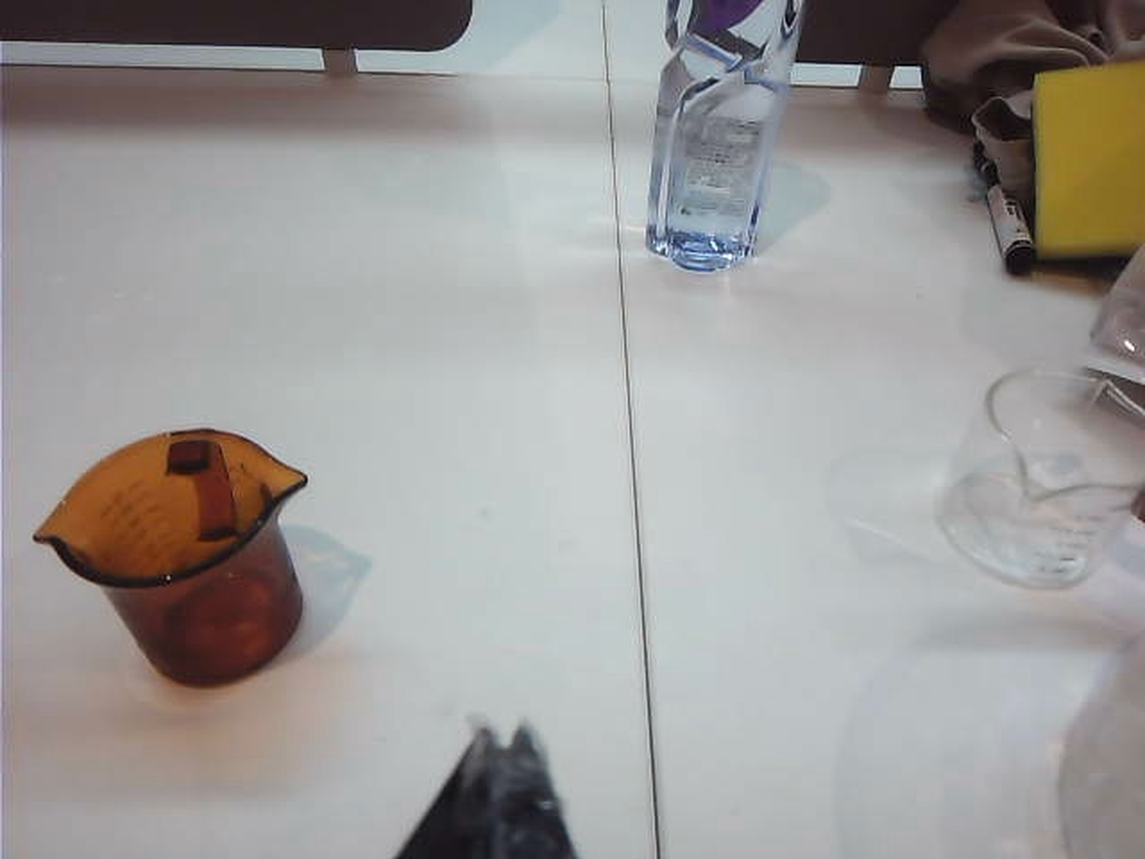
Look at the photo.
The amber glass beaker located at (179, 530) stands 6.2 centimeters high.
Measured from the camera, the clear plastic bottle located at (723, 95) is 37.9 centimeters away.
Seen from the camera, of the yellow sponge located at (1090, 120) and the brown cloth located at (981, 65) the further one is the brown cloth.
